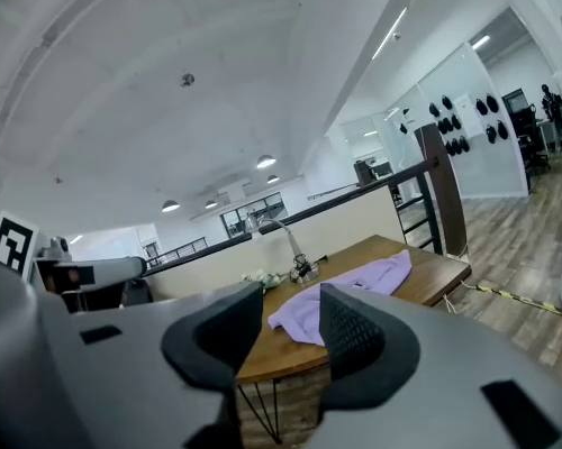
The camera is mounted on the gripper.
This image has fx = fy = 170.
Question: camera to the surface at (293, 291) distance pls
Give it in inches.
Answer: 29.4 inches

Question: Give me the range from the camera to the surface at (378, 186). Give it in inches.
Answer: 36.5 inches

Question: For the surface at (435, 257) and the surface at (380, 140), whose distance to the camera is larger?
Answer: the surface at (380, 140)

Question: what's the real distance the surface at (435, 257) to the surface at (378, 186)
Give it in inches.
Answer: 22.9 inches

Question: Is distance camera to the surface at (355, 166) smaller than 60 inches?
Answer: no

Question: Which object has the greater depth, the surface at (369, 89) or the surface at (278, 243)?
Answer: the surface at (369, 89)

